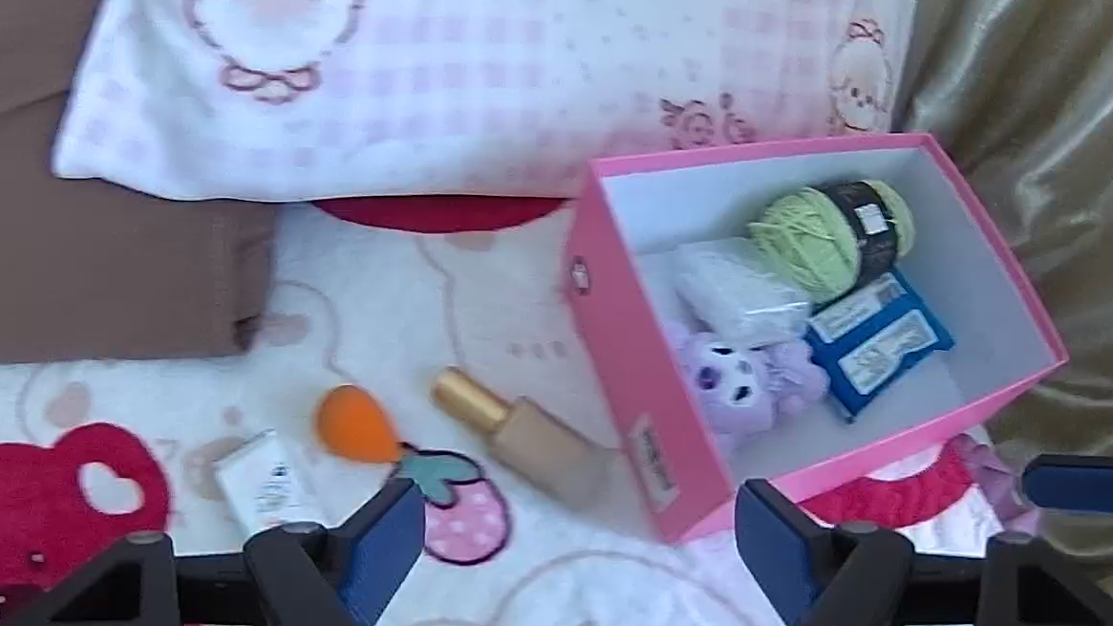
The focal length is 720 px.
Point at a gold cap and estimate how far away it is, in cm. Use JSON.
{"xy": [462, 398], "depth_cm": 40.8}
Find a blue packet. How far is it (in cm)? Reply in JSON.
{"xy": [882, 329], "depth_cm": 48.5}
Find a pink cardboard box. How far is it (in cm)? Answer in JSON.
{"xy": [643, 204], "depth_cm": 44.4}
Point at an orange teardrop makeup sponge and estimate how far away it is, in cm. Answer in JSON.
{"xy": [352, 423], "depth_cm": 37.3}
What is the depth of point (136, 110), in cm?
32.6
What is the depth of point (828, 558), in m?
0.103
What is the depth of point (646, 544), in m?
0.400
